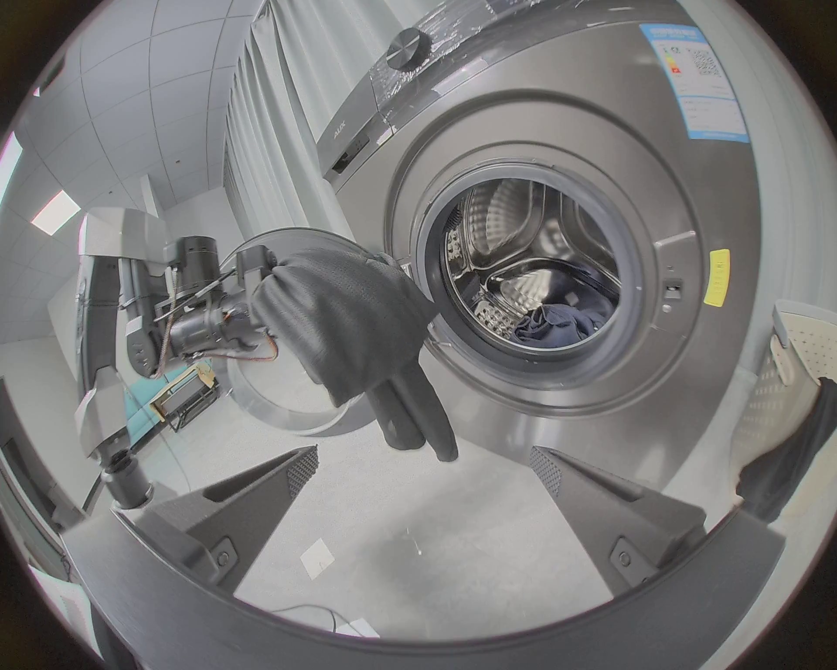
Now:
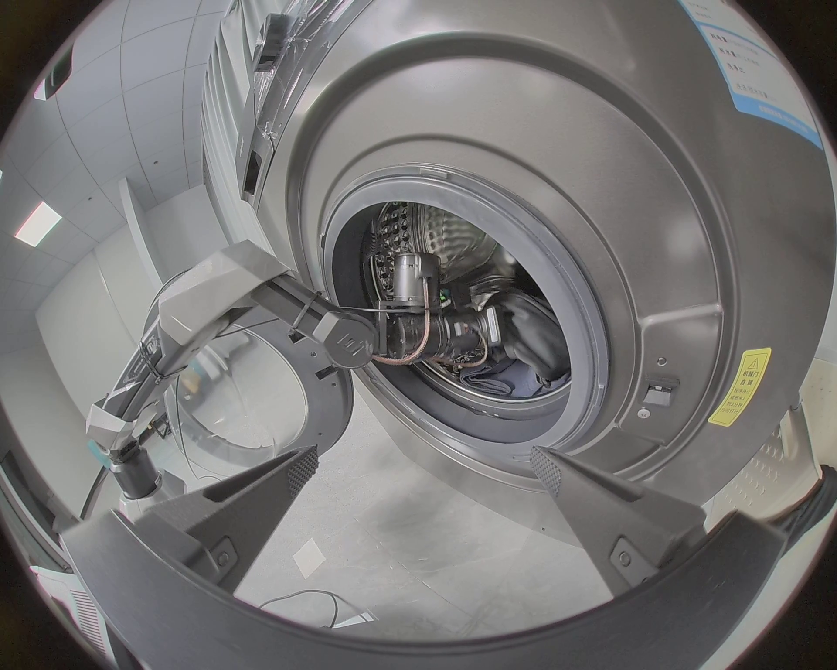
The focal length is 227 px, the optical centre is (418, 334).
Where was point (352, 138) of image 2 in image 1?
[479, 135]
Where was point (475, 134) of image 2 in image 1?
[567, 147]
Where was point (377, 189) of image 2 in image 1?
[498, 170]
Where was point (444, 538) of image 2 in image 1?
[492, 503]
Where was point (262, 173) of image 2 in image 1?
[367, 153]
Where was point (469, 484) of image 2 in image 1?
[518, 442]
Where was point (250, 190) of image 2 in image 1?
[338, 169]
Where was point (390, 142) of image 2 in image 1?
[510, 143]
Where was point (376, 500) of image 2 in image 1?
[418, 474]
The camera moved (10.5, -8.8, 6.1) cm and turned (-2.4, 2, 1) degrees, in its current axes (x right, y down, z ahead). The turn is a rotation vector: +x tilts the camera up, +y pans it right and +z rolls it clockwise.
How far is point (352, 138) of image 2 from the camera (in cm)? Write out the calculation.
Match in image 1: (479, 135)
Lens distortion: too large to triangulate
Depth ~ 12.9 cm
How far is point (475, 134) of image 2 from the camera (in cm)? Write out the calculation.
Match in image 1: (567, 147)
Lens distortion: too large to triangulate
Depth ~ 8.7 cm
